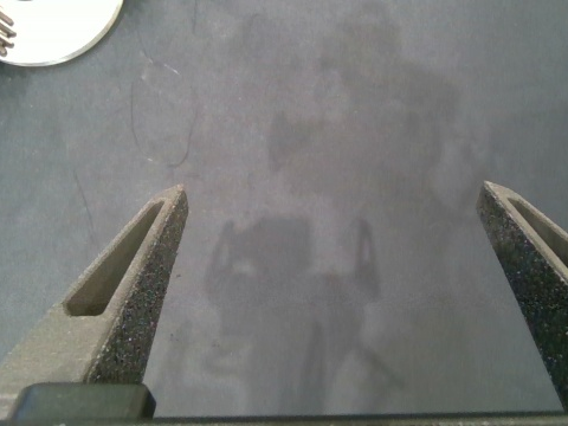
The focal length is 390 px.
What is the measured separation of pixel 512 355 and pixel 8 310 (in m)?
0.385

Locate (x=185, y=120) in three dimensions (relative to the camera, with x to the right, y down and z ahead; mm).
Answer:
(-74, -70, 291)

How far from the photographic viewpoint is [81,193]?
291mm

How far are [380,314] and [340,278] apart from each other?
0.041 m

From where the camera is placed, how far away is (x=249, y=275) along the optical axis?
0.955 feet

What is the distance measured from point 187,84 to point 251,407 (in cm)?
24.8

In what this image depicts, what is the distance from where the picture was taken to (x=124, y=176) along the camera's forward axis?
0.954ft

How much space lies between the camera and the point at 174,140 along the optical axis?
29.1 cm

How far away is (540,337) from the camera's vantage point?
9.1 cm

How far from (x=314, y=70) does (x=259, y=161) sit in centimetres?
8.1

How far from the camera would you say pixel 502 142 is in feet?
0.958

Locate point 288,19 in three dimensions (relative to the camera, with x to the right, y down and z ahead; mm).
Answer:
(3, -147, 291)

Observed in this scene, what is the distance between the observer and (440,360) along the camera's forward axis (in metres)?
0.290

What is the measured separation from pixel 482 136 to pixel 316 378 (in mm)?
226

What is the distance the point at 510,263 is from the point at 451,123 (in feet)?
0.712

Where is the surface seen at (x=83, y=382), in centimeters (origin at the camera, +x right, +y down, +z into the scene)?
(-3.3, 2.8, 6.5)

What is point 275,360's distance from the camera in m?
0.290

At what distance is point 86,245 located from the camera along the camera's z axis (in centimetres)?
29.1
